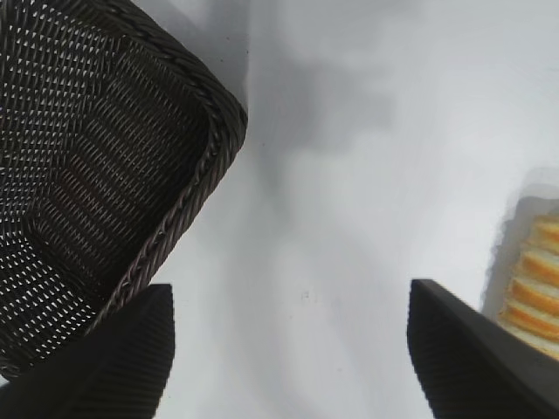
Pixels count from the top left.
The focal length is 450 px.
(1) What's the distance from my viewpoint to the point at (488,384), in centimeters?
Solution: 8.0cm
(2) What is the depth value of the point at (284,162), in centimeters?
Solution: 32.1cm
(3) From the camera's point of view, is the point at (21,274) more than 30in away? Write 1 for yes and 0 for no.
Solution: 0
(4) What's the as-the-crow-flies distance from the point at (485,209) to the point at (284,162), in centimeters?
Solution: 13.5cm
